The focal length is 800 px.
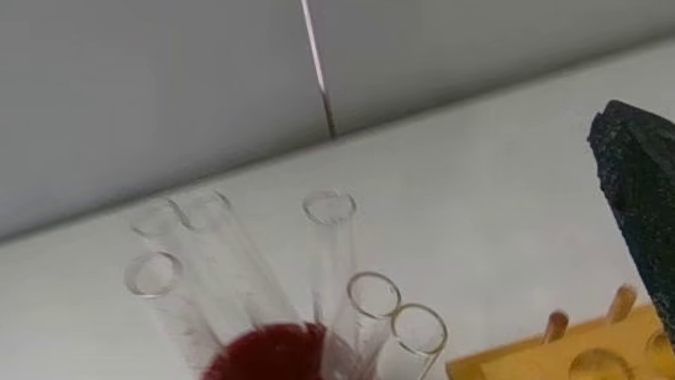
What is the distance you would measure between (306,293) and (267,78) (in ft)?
0.413

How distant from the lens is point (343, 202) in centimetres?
49.3

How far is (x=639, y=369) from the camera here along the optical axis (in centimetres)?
33.2

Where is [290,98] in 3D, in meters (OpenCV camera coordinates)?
(-0.029, -0.056, 0.480)

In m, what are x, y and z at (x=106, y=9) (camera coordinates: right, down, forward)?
(-0.115, -0.090, 0.380)

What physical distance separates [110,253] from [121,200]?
3.7 cm

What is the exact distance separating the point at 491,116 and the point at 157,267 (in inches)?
8.97

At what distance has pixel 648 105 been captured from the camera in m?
0.507

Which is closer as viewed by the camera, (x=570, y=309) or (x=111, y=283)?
(x=570, y=309)

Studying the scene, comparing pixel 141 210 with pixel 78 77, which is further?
pixel 141 210

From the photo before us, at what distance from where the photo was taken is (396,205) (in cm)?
48.9

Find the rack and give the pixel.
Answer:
[671,367]

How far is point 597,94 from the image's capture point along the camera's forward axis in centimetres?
51.5

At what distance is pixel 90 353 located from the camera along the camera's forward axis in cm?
45.9

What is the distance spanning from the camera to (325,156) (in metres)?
0.515

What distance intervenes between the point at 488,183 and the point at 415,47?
0.091 metres

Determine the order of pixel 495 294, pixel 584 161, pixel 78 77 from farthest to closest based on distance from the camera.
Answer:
1. pixel 584 161
2. pixel 495 294
3. pixel 78 77

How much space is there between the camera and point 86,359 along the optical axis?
0.458m
